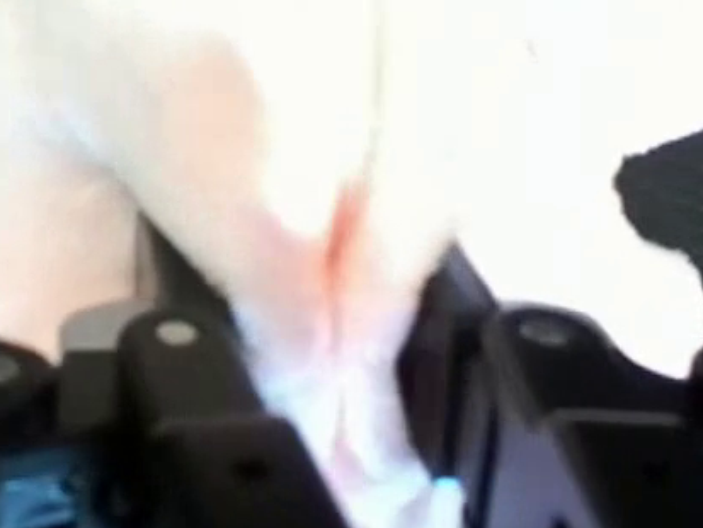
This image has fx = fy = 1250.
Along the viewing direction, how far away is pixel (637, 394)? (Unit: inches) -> Looks like 5.1in.
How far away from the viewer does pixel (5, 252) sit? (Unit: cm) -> I'd say 16.6cm.
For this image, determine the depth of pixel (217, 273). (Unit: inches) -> The depth is 5.8in.
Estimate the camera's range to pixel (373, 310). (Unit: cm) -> 15.4cm, roughly.
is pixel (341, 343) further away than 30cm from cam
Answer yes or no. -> No
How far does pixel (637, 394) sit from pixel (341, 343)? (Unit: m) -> Estimated: 0.037m.
